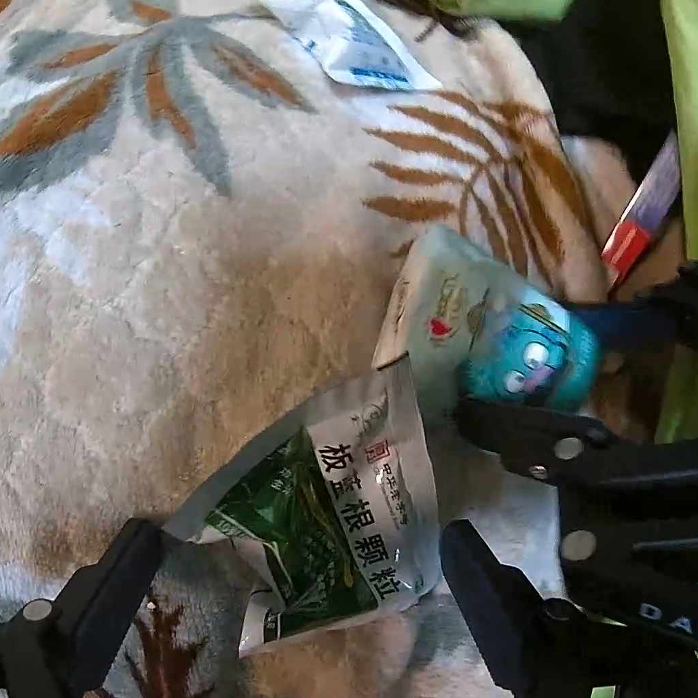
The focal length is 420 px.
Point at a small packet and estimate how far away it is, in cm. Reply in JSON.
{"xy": [333, 516], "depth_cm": 9.9}
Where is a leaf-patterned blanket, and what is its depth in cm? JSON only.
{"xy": [111, 225], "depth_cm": 10.8}
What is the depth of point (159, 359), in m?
0.108
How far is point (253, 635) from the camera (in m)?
0.099
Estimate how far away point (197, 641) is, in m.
0.103
